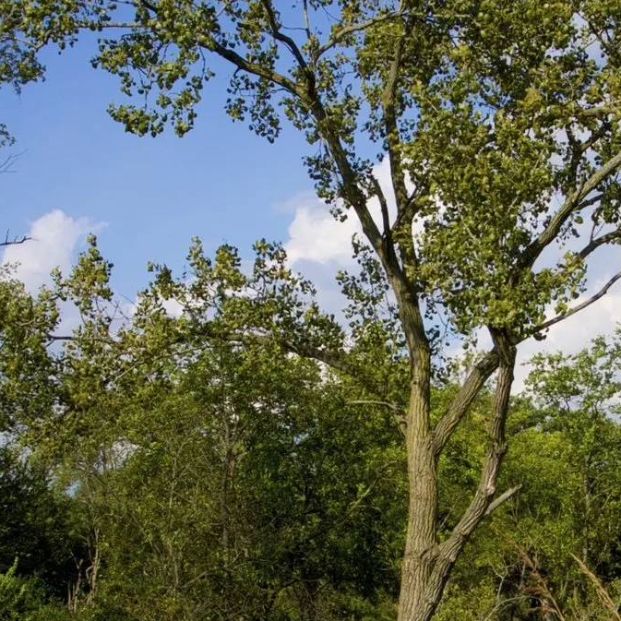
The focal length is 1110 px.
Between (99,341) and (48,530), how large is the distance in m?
18.8

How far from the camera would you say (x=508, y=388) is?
12.4 meters

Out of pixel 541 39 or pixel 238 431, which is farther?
pixel 238 431

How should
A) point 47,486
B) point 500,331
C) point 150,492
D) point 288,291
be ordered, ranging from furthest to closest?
point 47,486, point 150,492, point 288,291, point 500,331

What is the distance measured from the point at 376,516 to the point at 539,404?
7436mm

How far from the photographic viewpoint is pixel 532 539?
23595mm

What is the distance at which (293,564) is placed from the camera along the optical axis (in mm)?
21729

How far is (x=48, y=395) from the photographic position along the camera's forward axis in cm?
1310

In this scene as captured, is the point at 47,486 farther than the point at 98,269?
Yes

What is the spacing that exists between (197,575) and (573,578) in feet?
28.9

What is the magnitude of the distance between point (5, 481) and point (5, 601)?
386 inches

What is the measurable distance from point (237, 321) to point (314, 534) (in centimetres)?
977

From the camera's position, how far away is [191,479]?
2140 centimetres

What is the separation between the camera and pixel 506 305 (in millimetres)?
10754

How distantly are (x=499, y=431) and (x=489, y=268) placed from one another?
2.25 metres

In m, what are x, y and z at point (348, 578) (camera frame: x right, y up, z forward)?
(0.76, -5.42, 22.15)

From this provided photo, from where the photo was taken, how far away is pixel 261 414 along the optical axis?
72.0 feet

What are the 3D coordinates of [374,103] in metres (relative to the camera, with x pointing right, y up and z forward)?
(0.78, 2.48, 13.78)

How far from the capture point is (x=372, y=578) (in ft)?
73.8

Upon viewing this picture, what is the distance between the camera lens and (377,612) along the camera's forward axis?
2163 cm

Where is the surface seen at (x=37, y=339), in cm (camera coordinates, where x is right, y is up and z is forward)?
(-312, -34, 1287)

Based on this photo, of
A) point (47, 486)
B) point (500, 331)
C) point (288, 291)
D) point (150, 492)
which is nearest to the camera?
point (500, 331)

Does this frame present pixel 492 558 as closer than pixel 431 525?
No
